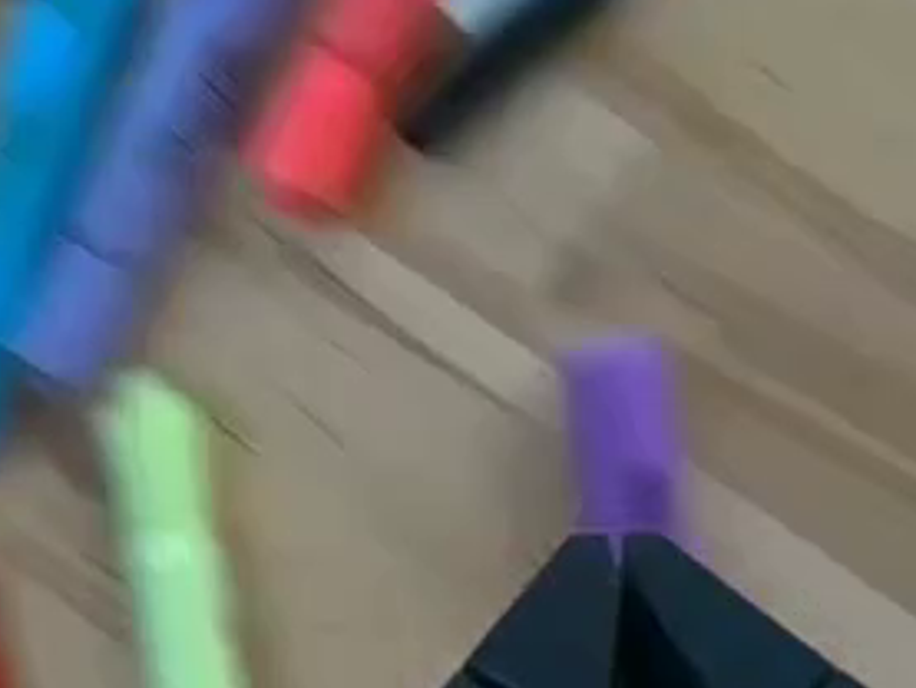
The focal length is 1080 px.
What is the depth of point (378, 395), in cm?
20.3
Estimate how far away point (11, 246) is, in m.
0.199
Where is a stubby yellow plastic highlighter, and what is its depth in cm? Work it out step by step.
Pixel: (153, 428)
Opposite edges: (138, 597), (226, 581)
Size in pixels = √((226 - 138)² + (597 - 581)²) = 89 px
Real size ≈ 1.6 cm
Distance = focal length × real size / size in pixels = 1080 × 1.6 / 89 = 19.4 cm
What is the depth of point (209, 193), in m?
0.207
